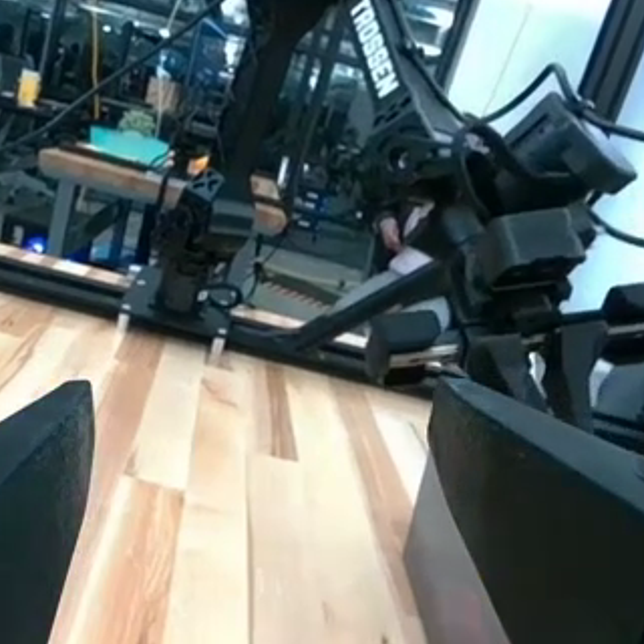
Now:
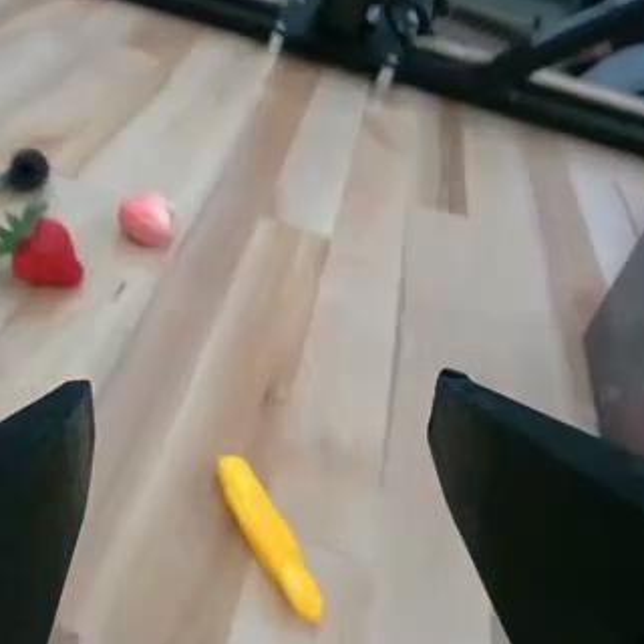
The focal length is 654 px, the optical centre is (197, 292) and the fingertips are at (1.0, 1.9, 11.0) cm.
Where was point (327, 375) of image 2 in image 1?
[192, 619]
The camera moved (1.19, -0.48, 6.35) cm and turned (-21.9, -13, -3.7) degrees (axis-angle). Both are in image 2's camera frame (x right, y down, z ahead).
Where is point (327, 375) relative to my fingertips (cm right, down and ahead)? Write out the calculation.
In image 1: (192, 619)
Lens distortion: small, but the shift is too small to rely on once the turn is undone
Depth by eye ≈ 31.5 cm
Right of the camera = (x - centre x) × depth / focal length = (327 - 197) × 31.5 / 654 = 6.3 cm
Down from the camera = (y - centre y) × depth / focal length = (375 - 292) × 31.5 / 654 = 4.0 cm
Offset = (right, down, depth) - fingertips = (6.3, 4.0, 31.5) - (1.0, 1.9, 11.0) = (5.3, 2.1, 20.5) cm
Between the fingers? no
